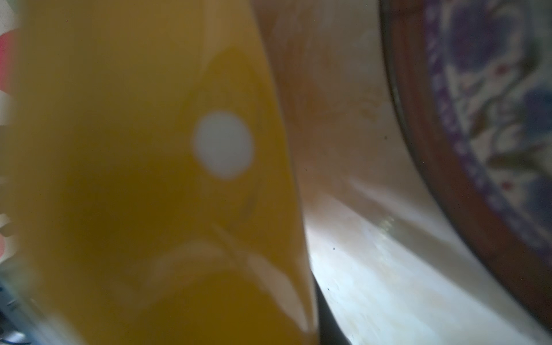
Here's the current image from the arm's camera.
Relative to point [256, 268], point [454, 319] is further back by 2.5 cm.
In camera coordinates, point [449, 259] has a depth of 6.9 cm.
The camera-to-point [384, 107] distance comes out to 6.6 cm.
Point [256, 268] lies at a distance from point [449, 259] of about 6.9 cm.
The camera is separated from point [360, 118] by 7.6 cm.
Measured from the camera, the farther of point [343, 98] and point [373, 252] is point [373, 252].
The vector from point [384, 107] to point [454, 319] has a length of 8.6 cm.
